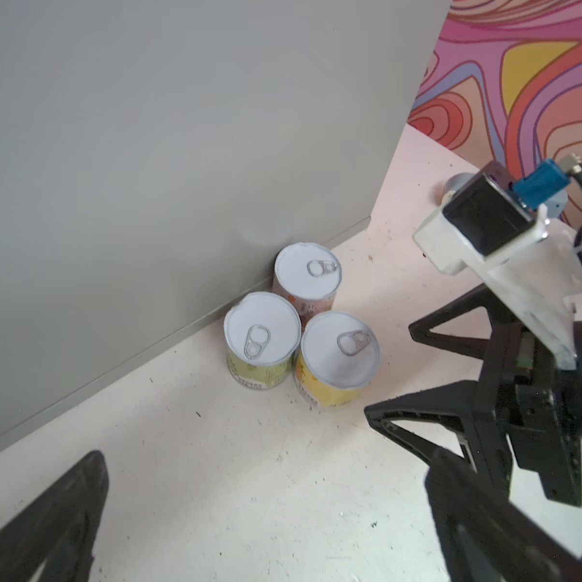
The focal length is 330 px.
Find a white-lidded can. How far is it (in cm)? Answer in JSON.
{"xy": [261, 322], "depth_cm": 31.8}
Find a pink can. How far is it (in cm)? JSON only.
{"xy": [306, 282], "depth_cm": 34.8}
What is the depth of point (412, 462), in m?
0.310
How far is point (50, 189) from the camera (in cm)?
18.0
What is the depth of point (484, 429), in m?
0.147
